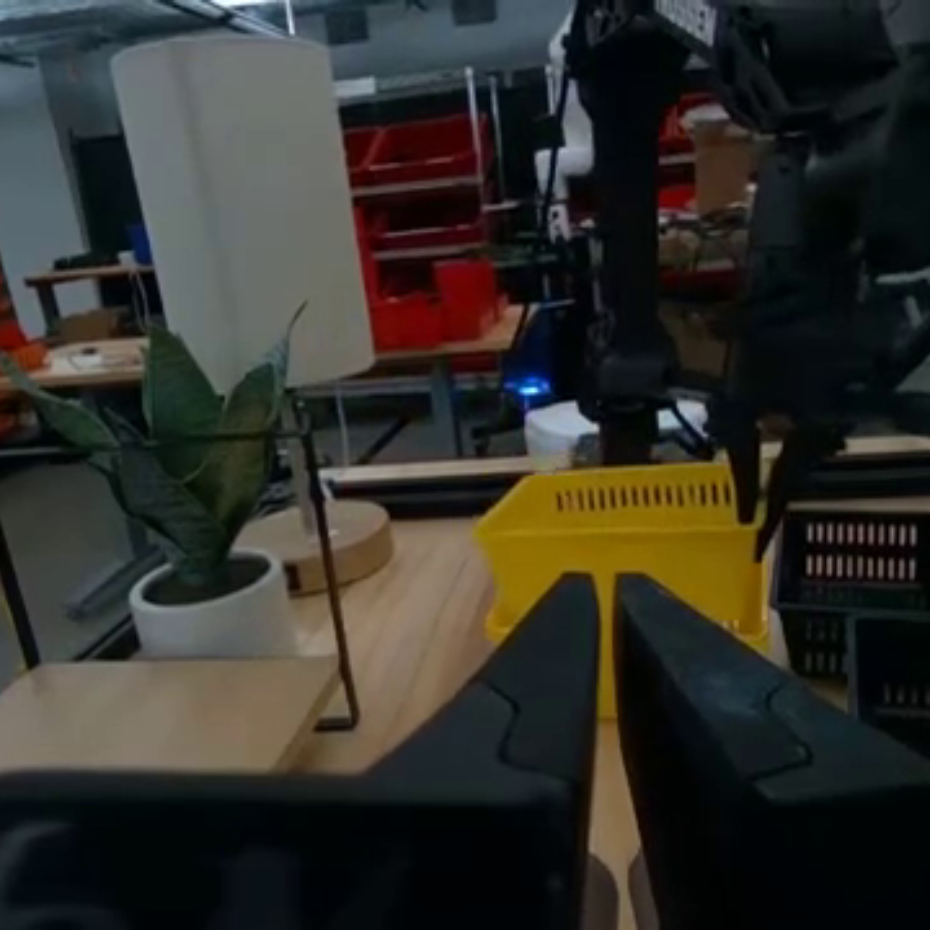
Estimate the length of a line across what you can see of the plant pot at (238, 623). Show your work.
Actual size ≈ 9.3 cm
Edge pixels: (133, 611), (288, 601)
Size in pixels = √((288 − 133)² + (611 − 601)²) = 155 px
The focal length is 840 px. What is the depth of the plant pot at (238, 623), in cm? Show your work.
Depth = focal length × actual size / size in pixels = 840 × 9.3 / 155 = 50.4 cm
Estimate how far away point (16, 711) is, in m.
0.462
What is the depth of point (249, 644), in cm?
53.2
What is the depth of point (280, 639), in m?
0.552
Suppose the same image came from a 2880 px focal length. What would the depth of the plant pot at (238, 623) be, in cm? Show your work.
Depth = focal length × actual size / size in pixels = 2880 × 9.3 / 155 = 172.8 cm
